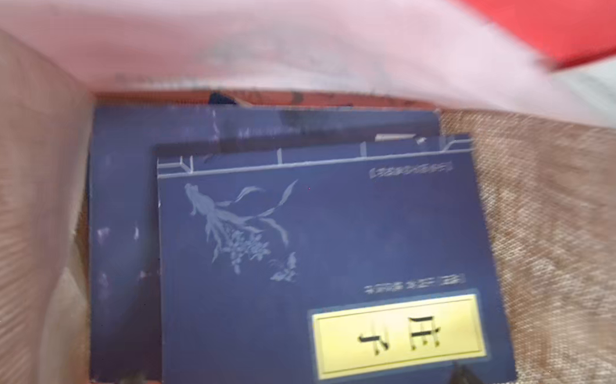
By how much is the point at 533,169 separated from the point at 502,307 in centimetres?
7.5

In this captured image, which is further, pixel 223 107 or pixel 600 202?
pixel 223 107

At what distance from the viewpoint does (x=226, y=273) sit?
0.208 metres

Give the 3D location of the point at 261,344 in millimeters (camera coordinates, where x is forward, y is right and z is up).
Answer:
(205, -25, -74)

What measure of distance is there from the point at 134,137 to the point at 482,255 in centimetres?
21.0

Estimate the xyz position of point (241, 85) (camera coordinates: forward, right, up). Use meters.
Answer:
(0.213, -0.037, 0.056)

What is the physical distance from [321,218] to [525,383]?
0.462 ft

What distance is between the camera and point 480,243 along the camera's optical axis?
0.742ft

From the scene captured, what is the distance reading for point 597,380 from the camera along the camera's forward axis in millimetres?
184

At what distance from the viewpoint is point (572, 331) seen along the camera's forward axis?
0.192m

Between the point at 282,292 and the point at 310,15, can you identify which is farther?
the point at 282,292

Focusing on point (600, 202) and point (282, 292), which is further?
point (282, 292)

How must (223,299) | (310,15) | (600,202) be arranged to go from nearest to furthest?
(310,15) → (600,202) → (223,299)

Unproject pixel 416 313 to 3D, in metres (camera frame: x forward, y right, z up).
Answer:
(0.218, 0.059, -0.062)

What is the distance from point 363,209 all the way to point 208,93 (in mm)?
114

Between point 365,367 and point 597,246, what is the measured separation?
121 mm

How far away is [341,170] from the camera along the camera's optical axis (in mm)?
222

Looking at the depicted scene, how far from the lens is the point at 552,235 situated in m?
0.196

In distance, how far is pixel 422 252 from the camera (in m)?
0.222

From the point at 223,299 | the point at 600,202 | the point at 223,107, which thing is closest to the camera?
the point at 600,202

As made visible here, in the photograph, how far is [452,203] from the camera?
8.95 inches

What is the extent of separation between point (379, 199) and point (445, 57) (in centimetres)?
10.1

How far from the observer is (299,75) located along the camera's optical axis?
0.190m
